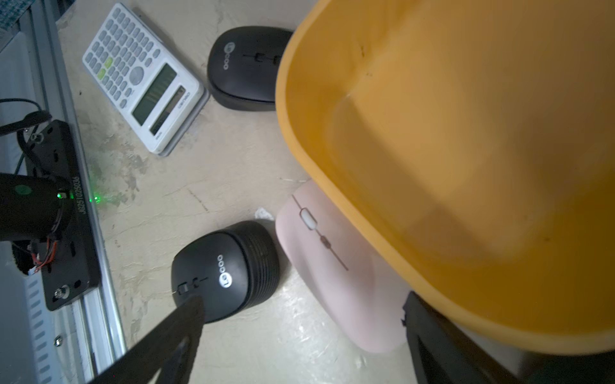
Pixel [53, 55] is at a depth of 29 cm.
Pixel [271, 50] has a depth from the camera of 16 cm.
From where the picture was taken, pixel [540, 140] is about 13 cm away.
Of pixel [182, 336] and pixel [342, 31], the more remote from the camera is pixel [342, 31].
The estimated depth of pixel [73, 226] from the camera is 23 cm.
